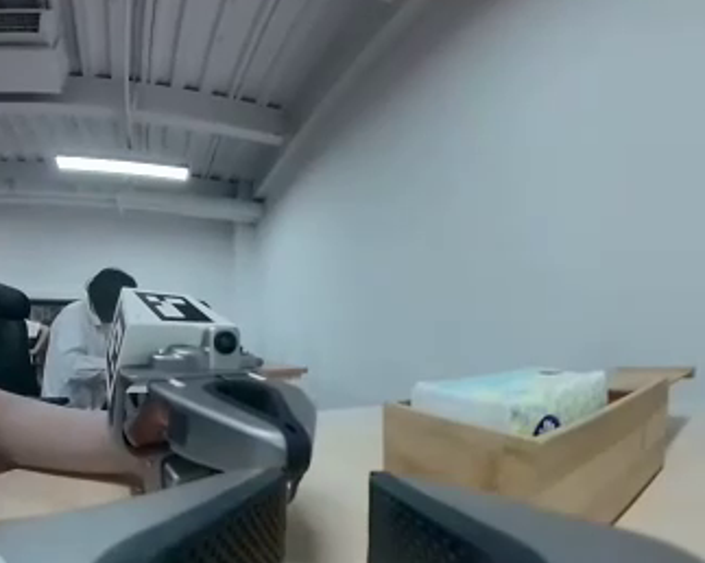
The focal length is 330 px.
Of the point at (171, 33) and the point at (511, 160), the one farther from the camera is the point at (171, 33).
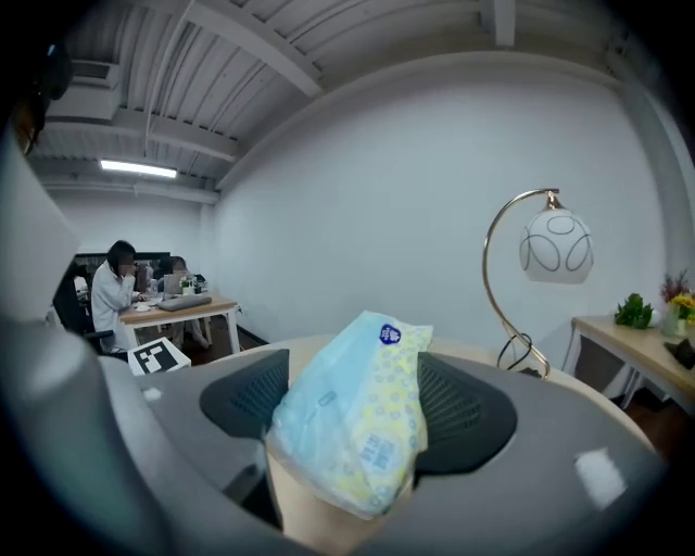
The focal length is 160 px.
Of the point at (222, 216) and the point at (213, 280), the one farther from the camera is the point at (213, 280).
